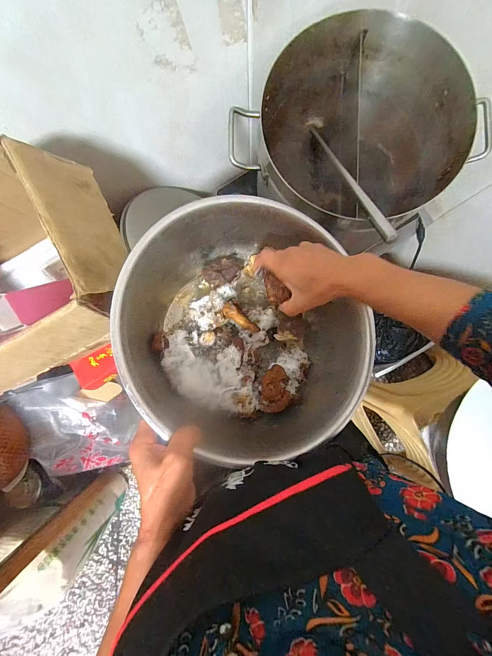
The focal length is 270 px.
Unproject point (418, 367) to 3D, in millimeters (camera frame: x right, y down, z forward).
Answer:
(647, 149, 1010)

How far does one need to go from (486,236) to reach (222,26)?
2.082 ft

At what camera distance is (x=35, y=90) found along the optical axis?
32.0 cm

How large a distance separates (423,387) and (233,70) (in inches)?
31.30

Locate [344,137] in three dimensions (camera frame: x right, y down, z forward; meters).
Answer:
(0.194, -0.374, 0.529)

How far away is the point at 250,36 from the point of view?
0.402 m

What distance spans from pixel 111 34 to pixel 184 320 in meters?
0.361

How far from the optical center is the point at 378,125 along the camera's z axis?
0.519 m

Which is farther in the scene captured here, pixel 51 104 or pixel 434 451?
pixel 434 451

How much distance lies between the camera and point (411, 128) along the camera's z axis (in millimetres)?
495

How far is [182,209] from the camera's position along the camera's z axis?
1.102ft

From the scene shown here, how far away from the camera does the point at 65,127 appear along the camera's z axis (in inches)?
14.95

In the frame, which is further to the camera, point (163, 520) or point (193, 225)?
point (193, 225)

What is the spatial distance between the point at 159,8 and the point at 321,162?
13.21 inches

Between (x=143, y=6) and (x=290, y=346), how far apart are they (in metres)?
0.485

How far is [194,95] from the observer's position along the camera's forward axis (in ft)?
1.468

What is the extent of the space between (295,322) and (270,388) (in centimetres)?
14.3

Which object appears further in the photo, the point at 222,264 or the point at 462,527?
the point at 222,264

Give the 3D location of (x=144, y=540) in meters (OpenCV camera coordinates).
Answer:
(-0.092, 0.194, 0.245)

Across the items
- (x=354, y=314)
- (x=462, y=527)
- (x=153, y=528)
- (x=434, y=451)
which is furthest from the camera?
(x=434, y=451)

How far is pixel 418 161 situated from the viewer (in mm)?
504

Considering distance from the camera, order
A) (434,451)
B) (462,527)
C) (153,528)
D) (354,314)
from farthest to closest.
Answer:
(434,451)
(354,314)
(153,528)
(462,527)

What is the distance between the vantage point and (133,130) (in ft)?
1.451
